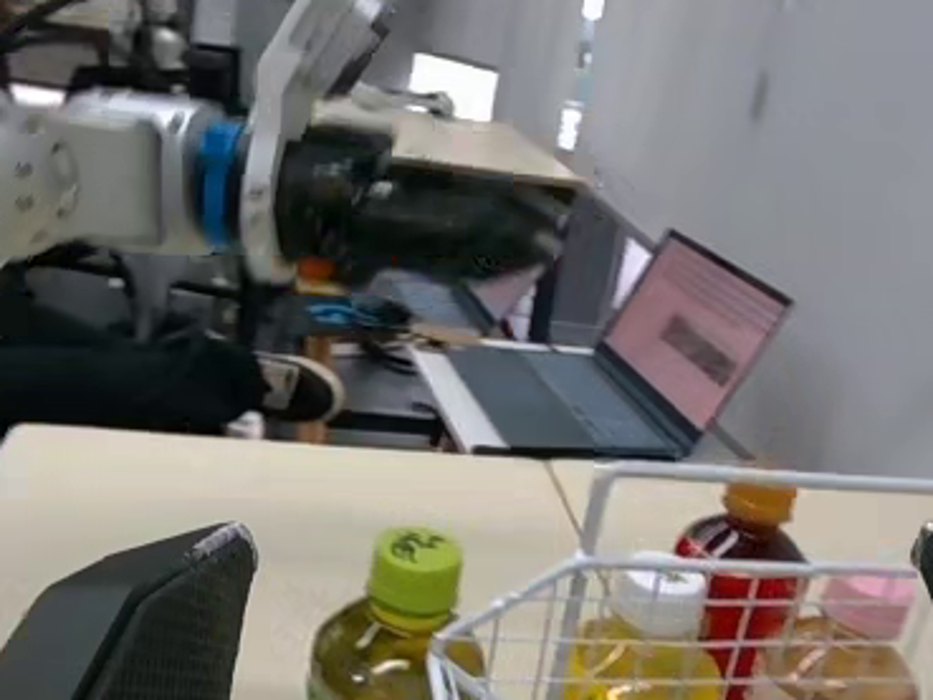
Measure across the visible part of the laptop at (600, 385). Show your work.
Actual size ≈ 33.2 cm
Edges: (503, 439), (774, 291)
Apparent size = sqrt((774 - 503)^2 + (439 - 291)^2) = 309 px
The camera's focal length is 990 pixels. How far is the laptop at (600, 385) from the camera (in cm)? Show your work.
Distance = focal length * actual size / apparent size = 990 * 33.2 / 309 = 106.4 cm
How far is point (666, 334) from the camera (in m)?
1.175
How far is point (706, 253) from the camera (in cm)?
116.9
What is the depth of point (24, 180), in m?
0.342
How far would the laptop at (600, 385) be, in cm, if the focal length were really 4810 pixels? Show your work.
Distance = focal length * actual size / apparent size = 4810 * 33.2 / 309 = 516.8 cm
